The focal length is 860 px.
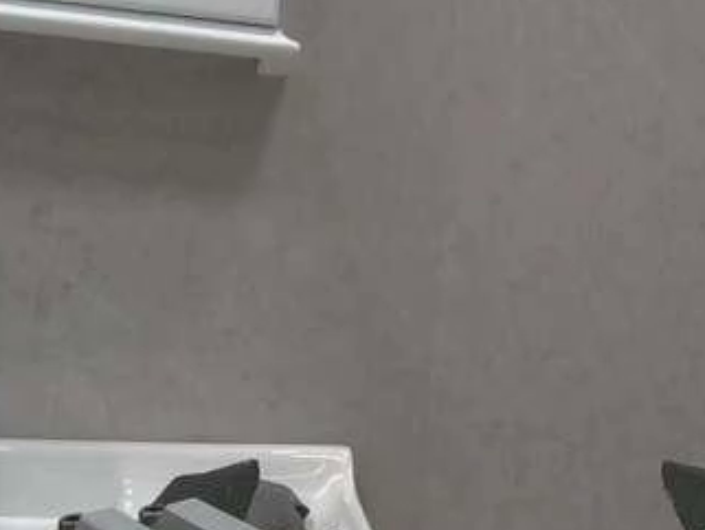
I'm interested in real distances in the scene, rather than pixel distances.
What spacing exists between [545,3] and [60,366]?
589 mm

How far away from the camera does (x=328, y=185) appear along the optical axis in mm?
837

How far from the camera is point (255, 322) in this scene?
2.743ft

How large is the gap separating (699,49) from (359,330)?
1.532ft

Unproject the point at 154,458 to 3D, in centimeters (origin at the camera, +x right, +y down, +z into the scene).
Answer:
(-18.2, 18.0, 81.0)

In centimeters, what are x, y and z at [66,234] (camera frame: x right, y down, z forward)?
(-25.9, -2.8, 80.6)

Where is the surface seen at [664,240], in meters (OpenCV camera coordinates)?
(0.334, -0.026, 0.894)

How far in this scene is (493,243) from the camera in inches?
34.07

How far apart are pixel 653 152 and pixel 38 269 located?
0.621 m

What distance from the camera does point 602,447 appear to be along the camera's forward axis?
2.957 ft

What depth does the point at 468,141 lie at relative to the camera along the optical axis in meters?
0.855

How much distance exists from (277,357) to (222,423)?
8.3cm

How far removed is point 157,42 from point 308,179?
19.5cm

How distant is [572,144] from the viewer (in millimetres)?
871

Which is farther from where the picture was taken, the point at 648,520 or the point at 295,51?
the point at 648,520

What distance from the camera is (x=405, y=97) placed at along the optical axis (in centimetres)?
84.2

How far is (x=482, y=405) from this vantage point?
0.877 meters

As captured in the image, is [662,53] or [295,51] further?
[662,53]

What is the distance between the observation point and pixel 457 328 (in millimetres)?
867

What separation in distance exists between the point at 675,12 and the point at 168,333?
612 millimetres
